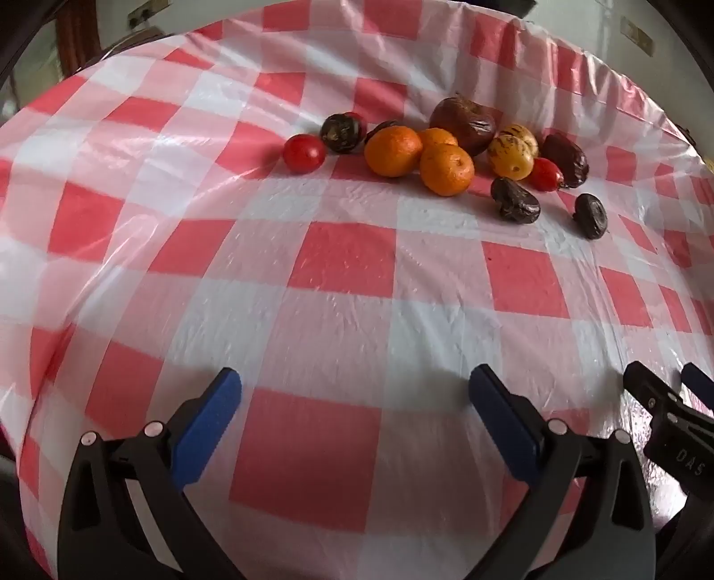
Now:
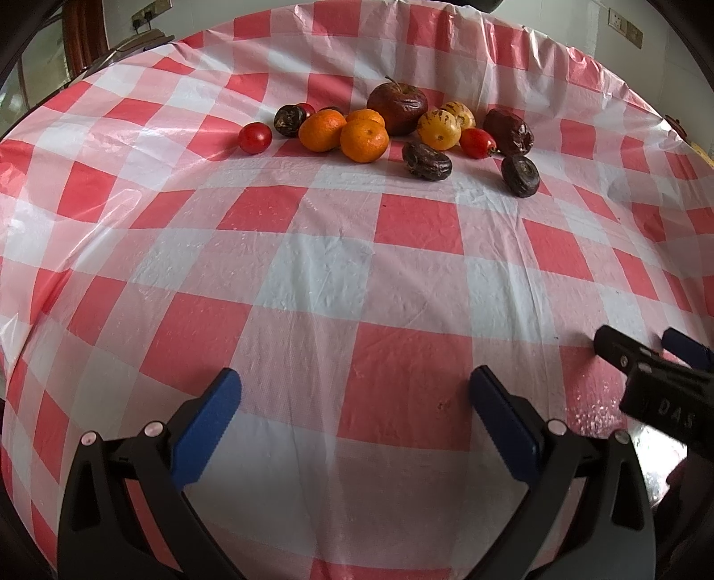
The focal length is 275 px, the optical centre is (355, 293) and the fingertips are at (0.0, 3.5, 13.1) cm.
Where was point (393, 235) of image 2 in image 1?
[509, 300]
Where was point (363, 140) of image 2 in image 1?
[453, 172]
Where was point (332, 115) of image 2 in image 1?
[409, 135]
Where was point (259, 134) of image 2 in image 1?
[312, 150]
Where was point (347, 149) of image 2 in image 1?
[430, 179]
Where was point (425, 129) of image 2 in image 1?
[501, 158]
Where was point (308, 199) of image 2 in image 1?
[404, 248]
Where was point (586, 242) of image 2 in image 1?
[642, 283]
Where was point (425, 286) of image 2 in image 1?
[551, 363]
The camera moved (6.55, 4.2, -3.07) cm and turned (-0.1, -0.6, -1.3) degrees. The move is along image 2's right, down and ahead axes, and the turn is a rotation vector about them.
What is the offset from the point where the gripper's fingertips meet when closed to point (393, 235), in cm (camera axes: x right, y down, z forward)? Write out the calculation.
In image 1: (509, 300)
Lens distortion: too large to triangulate
Depth ≈ 16.9 cm
Right of the camera ≈ 2.4 cm
Down from the camera ≈ -3.7 cm
From the fingertips = (right, down, depth) − fingertips = (2.4, -3.7, 16.9) − (0.0, 3.5, 13.1) = (2.4, -7.2, 3.8) cm
Would the fingertips close on that exact spot? no
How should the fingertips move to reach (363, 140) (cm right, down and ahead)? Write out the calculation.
In image 1: (453, 172)
Lens distortion: too large to triangulate
Depth ≈ 20.2 cm
Right of the camera ≈ 0.6 cm
Down from the camera ≈ -12.7 cm
From the fingertips = (right, down, depth) − fingertips = (0.6, -12.7, 20.2) − (0.0, 3.5, 13.1) = (0.6, -16.2, 7.1) cm
Would the fingertips close on that exact spot? no
